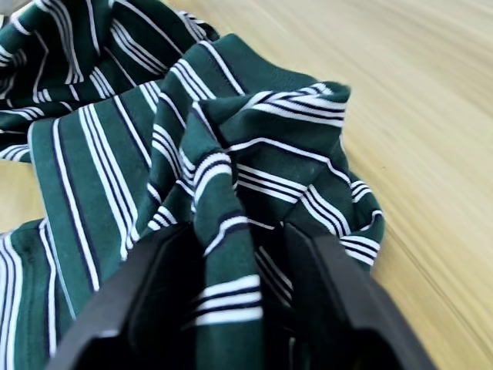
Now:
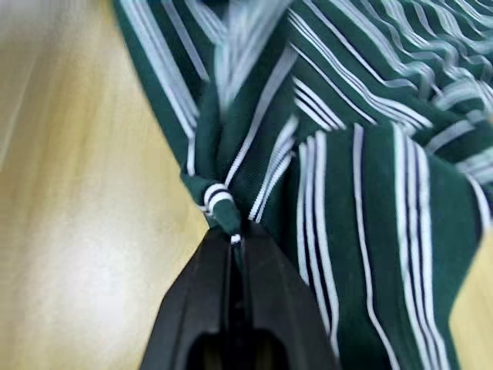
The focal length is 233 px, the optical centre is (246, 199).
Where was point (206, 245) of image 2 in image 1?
on the gripper
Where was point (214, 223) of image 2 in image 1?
on the gripper
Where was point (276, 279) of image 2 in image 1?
on the gripper
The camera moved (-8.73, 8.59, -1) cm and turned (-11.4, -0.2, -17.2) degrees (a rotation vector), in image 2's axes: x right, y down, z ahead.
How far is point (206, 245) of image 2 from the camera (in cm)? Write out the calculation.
Same point in image 1: it moves with the camera, so can't triangulate
Depth by eye ≈ 7.7 cm
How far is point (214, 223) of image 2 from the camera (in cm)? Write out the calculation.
Same point in image 1: it moves with the camera, so can't triangulate
Depth by eye ≈ 8.9 cm
